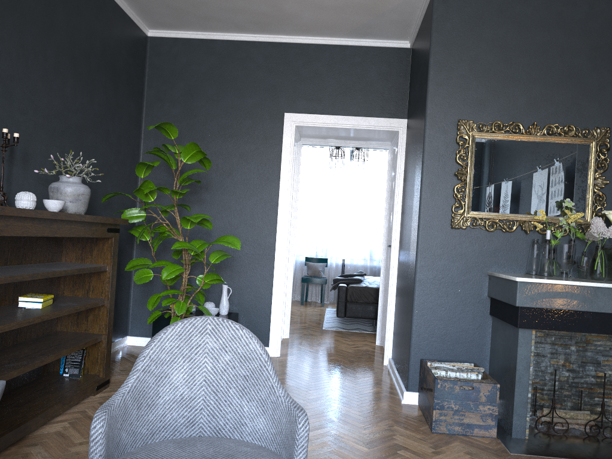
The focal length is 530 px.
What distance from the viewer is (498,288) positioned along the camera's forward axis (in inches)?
138

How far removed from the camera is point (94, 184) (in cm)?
416

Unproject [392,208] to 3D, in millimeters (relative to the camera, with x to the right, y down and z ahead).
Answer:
(945, -323, 5758)

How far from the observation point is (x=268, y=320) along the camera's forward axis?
16.3ft

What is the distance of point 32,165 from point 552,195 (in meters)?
3.46

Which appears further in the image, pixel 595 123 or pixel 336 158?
pixel 336 158

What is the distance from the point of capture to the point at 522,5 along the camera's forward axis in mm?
3741

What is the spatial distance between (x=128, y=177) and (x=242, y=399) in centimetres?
348

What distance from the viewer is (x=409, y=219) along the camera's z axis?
425 centimetres

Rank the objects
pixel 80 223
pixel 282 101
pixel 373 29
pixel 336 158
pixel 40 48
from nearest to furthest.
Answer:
pixel 80 223, pixel 40 48, pixel 373 29, pixel 282 101, pixel 336 158

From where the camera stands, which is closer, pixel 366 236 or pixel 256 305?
pixel 256 305

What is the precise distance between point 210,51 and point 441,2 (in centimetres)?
225

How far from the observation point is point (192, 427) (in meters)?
1.84

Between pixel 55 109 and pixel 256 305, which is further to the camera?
pixel 256 305

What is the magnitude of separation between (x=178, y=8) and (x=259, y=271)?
2409mm

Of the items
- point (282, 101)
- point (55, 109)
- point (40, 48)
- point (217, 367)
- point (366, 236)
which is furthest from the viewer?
point (366, 236)

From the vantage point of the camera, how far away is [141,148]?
5.06m

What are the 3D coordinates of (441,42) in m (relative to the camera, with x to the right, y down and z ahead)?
(0.97, -1.39, 3.77)

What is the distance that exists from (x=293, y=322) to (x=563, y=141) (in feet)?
14.0

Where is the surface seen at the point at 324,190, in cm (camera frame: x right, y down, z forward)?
(33, -84, 951)

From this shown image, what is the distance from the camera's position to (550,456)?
2.93m

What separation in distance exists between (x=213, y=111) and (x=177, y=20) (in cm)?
85

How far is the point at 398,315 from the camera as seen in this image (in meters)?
4.58
